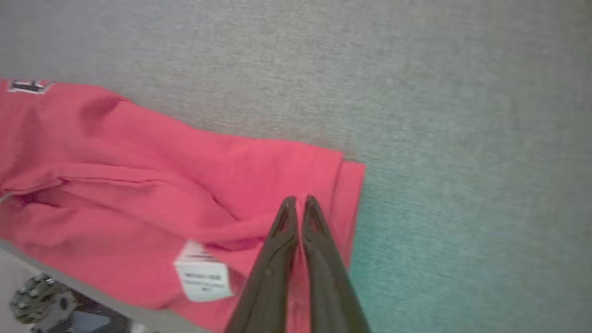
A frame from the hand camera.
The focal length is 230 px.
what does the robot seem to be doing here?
It seems to be handling a piece of fabric, perhaps to fold or straighten it.

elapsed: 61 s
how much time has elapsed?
61 s

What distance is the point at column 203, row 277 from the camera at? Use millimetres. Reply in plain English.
I'd say 111 millimetres.

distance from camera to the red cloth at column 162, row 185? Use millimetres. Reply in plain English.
128 millimetres from the camera.

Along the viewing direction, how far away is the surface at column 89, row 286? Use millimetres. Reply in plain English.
170 millimetres or so.

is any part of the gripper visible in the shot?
Yes, at the bottom edge.

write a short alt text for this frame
A gripper reaches over a crumpled red cloth on a grey-green surface.

